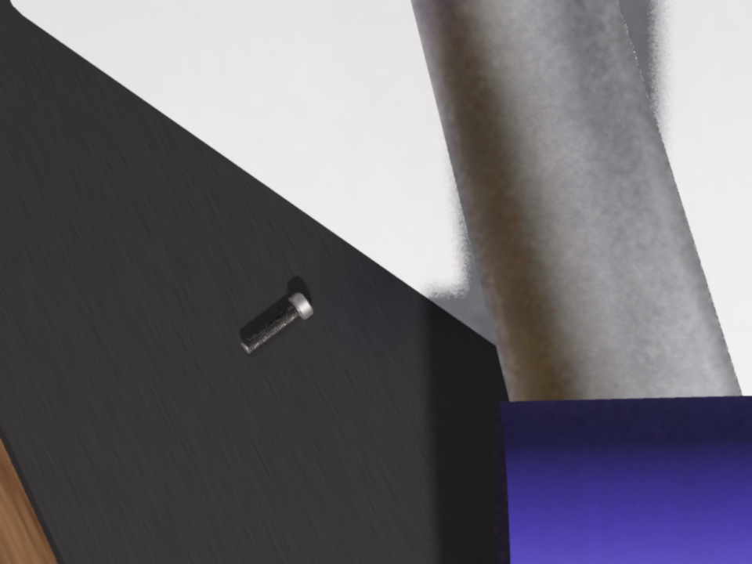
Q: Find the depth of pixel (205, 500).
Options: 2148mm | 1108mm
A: 1108mm
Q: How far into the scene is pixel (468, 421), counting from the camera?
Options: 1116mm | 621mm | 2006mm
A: 1116mm
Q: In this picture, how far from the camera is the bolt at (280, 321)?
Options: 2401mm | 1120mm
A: 1120mm
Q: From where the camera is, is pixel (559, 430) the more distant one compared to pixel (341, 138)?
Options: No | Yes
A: No
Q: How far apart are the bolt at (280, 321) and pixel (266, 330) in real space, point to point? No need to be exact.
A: 6mm
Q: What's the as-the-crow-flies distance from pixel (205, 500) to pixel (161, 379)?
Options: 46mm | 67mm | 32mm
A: 46mm
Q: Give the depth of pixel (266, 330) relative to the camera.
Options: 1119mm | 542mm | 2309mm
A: 1119mm
